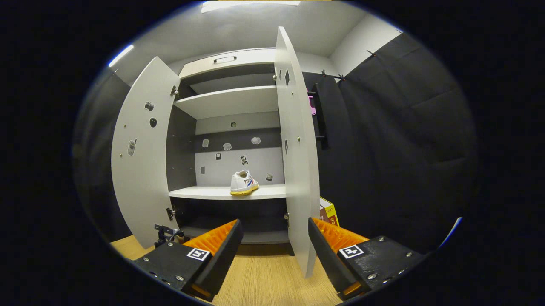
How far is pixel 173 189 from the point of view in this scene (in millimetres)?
485

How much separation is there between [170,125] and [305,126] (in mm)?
591

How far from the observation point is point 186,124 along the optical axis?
2.008 ft

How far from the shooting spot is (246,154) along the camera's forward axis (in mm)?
722

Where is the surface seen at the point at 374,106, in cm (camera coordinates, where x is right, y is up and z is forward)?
(70.2, 39.3, 69.2)

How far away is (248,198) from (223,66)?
2.108ft

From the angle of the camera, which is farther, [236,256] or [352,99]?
[352,99]

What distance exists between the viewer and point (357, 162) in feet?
2.796

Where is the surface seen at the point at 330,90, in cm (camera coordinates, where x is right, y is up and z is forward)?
(49.0, 63.6, 96.4)

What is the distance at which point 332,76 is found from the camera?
993 millimetres

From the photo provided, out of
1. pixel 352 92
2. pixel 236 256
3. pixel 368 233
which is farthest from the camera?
pixel 352 92

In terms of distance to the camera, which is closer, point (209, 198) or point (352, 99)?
point (209, 198)

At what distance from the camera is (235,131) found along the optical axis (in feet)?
2.396

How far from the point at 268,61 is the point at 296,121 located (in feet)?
1.581

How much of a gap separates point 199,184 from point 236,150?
0.321 m

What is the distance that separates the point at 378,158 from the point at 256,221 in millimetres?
843

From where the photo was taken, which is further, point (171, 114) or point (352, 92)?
point (352, 92)

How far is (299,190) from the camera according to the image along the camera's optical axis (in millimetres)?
227

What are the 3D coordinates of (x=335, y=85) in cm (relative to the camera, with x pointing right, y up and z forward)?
(56.0, 72.5, 97.3)

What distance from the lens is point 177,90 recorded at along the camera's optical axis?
18.17 inches

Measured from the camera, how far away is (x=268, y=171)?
0.718 m

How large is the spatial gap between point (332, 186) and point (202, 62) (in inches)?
45.71

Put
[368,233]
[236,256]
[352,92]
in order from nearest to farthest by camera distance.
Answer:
[236,256] → [368,233] → [352,92]
